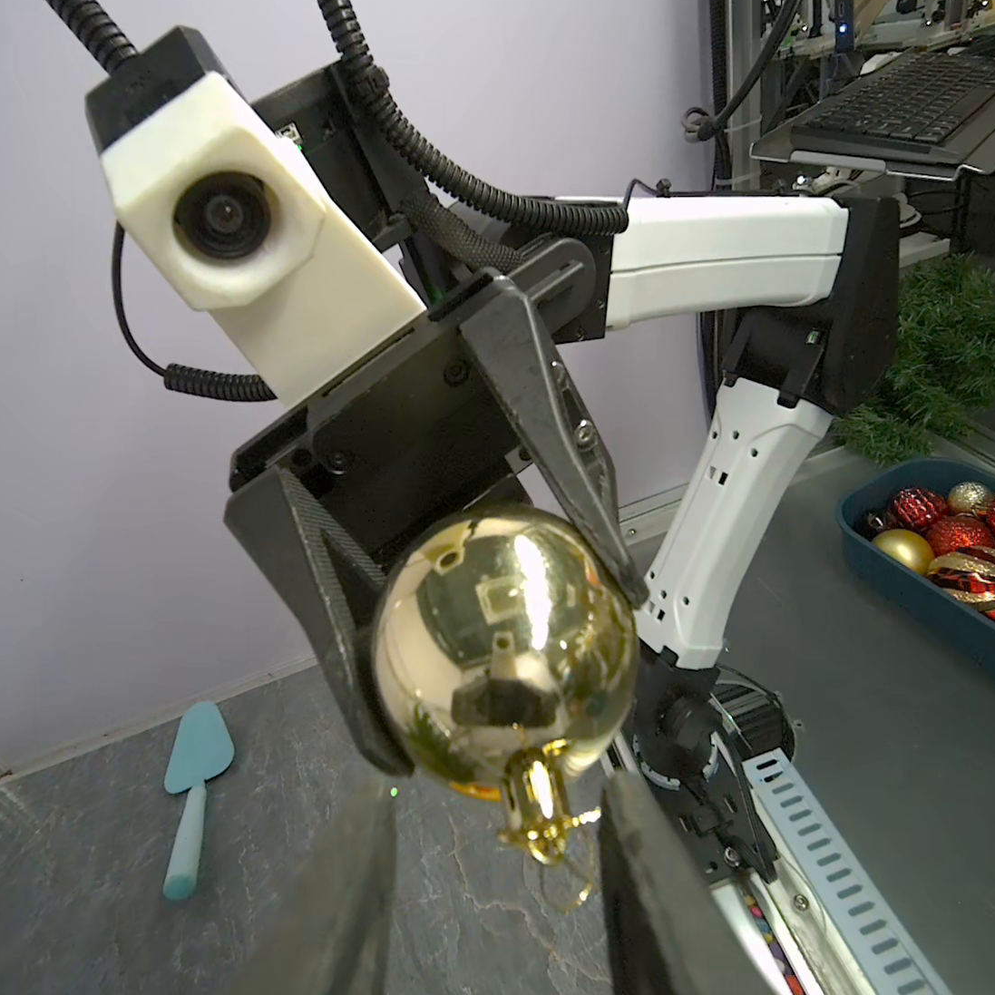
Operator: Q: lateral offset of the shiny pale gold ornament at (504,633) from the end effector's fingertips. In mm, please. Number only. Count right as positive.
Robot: 3
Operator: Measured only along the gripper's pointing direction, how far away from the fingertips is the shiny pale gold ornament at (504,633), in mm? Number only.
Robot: 20
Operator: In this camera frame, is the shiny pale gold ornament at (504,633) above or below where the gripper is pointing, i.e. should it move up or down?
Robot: up
